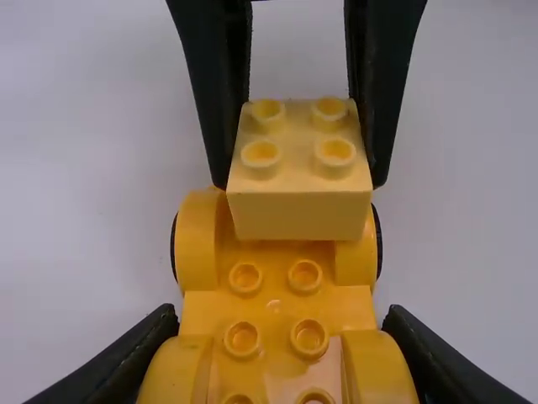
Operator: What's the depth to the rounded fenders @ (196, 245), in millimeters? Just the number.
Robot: 90
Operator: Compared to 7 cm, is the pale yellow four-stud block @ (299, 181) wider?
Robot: no
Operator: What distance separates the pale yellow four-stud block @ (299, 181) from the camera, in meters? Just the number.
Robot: 0.076
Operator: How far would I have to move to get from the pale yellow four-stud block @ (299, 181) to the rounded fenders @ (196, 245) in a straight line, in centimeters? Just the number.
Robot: 3.5
